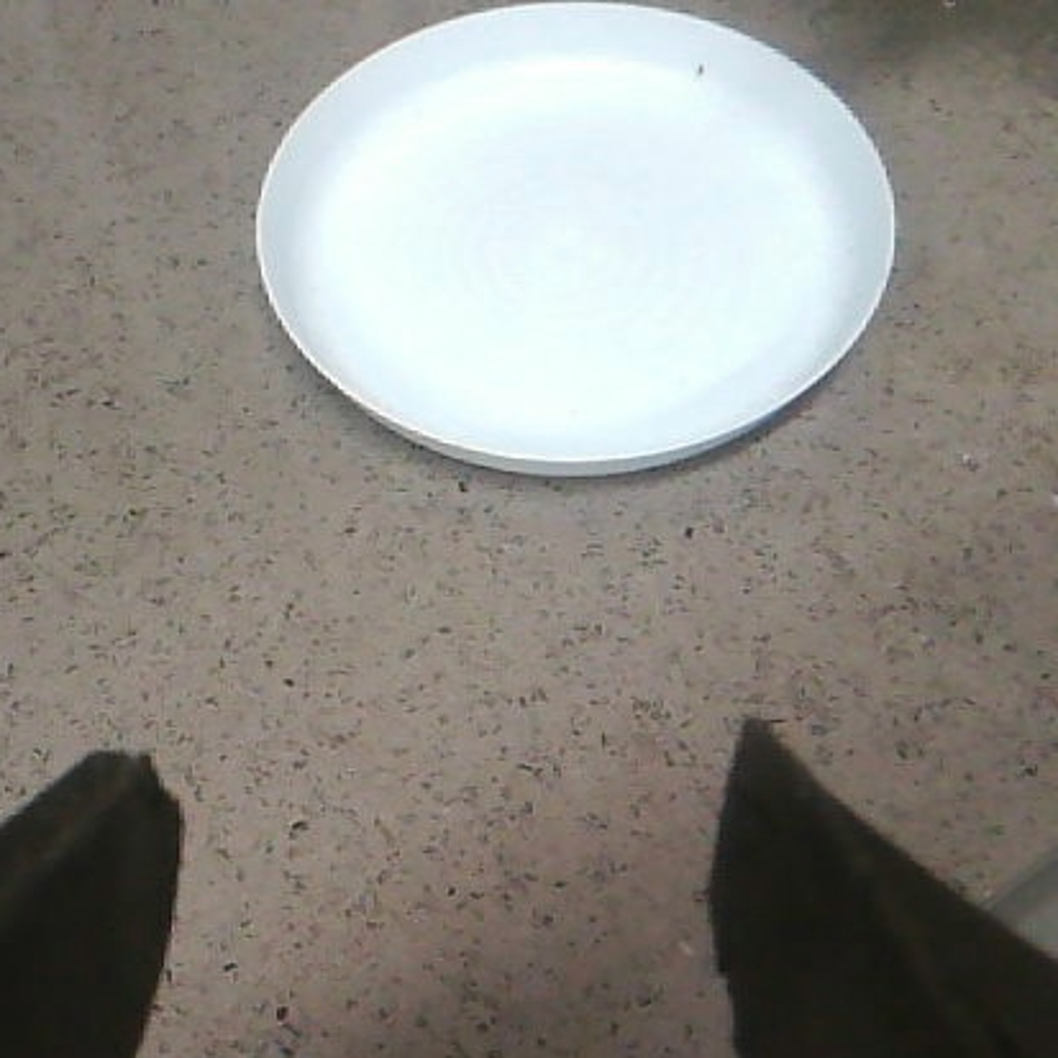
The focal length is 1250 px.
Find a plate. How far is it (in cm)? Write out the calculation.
Position in the image: (572, 236)
Edge pixels: (257, 238), (892, 238)
Size in the image = 892 - 257 = 635 px
True size ~ 18.2 cm
Distance from the camera = focal length * true size / size in the image = 1250 * 18.2 / 635 = 35.8 cm
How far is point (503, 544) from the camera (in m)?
0.332
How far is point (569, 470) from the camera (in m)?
0.327
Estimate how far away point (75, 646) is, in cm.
32.4
